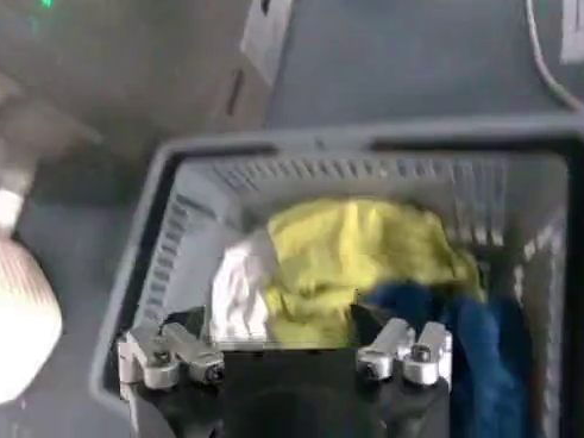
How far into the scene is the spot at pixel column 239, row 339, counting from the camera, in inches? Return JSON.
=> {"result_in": 20.1}
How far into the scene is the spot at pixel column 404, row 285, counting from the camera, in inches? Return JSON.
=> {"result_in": 15.5}
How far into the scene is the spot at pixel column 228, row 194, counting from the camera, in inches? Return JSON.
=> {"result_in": 21.3}
